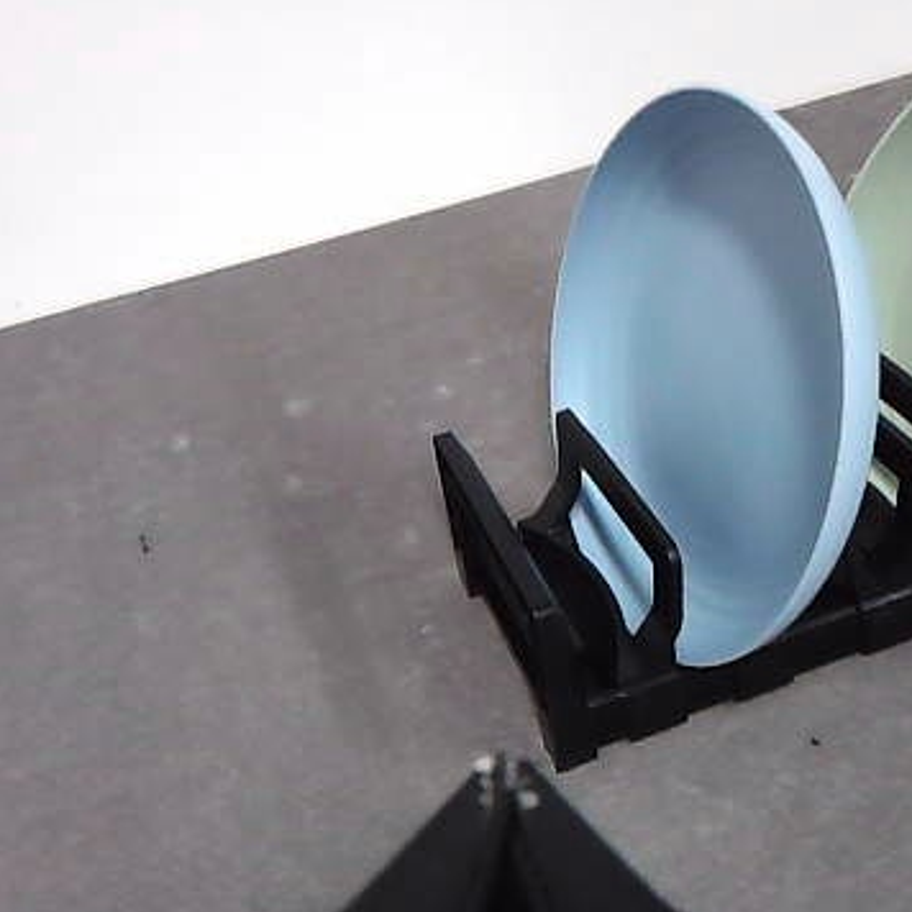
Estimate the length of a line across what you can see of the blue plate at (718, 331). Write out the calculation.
Actual span ≈ 18.9 cm
Opposite edges: (714, 90), (714, 664)
Apparent span = 664 - 90 = 574 px
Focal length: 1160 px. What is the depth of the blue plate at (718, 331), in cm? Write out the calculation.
Depth = focal length * actual span / apparent span = 1160 * 18.9 / 574 = 38.2 cm
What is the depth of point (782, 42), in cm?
79.2
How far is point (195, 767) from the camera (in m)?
0.441
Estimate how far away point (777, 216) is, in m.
0.373
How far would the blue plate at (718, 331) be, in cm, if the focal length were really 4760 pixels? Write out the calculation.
Depth = focal length * actual span / apparent span = 4760 * 18.9 / 574 = 156.7 cm
